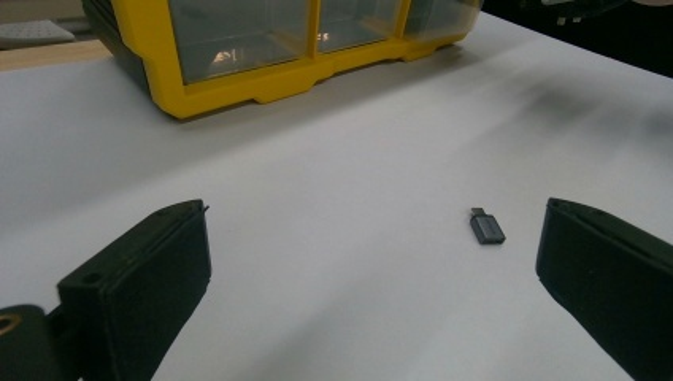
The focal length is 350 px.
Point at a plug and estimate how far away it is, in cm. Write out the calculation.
Position in the image: (486, 229)
Edges: (473, 232), (496, 221)
Span in pixels = sqrt((496 - 473)**2 + (232 - 221)**2) = 25 px
Physical span ~ 1.6 cm
Depth = focal length * physical span / span in pixels = 350 * 1.6 / 25 = 22.4 cm
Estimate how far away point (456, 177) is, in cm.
24.8
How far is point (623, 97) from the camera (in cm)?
39.6
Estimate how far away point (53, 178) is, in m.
0.198
